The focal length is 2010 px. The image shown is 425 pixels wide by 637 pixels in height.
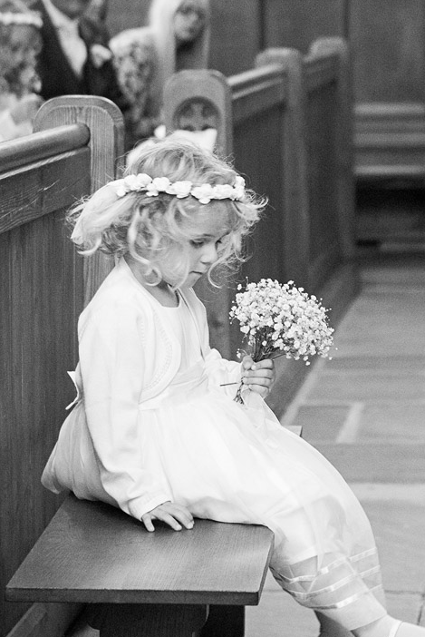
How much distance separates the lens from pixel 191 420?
3.57 meters

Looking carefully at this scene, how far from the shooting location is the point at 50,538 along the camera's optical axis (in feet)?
11.2

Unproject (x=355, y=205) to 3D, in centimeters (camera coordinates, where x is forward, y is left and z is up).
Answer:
(1086, -78, 61)

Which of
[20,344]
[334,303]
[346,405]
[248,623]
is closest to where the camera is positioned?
[20,344]

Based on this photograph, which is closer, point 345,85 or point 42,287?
point 42,287

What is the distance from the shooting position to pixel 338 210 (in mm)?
9899

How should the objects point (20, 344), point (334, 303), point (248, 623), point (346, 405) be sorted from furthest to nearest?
1. point (334, 303)
2. point (346, 405)
3. point (248, 623)
4. point (20, 344)

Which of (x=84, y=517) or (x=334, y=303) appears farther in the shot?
(x=334, y=303)

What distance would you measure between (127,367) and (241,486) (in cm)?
29

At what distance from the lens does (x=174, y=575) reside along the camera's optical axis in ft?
10.5

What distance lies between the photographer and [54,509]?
4.40 metres

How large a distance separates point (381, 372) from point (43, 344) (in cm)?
379

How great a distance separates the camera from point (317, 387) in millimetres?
7535

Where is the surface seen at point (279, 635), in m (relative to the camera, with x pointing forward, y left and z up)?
(4.62, -0.15, -0.72)

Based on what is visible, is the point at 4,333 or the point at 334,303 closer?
the point at 4,333

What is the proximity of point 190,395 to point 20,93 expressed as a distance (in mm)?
3305

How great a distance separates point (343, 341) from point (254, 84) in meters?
1.90

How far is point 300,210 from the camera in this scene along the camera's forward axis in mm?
8148

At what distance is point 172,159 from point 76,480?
607 mm

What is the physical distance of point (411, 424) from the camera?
6865mm

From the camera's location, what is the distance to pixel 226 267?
411cm

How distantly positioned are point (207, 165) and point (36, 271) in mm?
654

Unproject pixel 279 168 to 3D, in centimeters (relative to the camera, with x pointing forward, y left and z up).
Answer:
(787, -26, 59)
